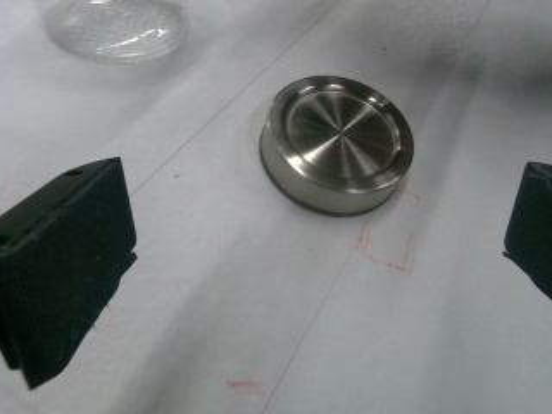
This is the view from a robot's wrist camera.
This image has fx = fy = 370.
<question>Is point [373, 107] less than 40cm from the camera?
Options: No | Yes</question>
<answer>Yes</answer>
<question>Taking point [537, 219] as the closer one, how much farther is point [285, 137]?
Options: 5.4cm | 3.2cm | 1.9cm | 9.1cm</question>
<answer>9.1cm</answer>
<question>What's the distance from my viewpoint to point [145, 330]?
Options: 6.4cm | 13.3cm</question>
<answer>13.3cm</answer>
